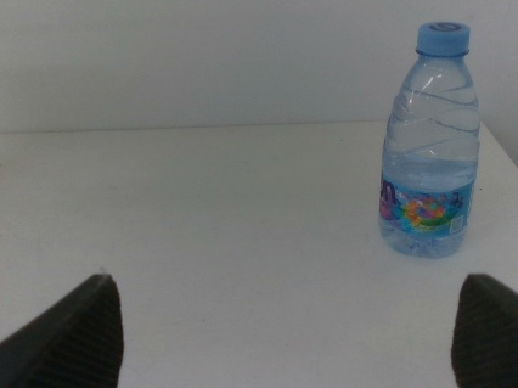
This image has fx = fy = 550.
### Of the bottle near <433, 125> and the blue cap near <444, 35>, which object has the smaller physical size?
blue cap

### To land on the blue cap near <444, 35>, should the bottle move up or down on screen?
up

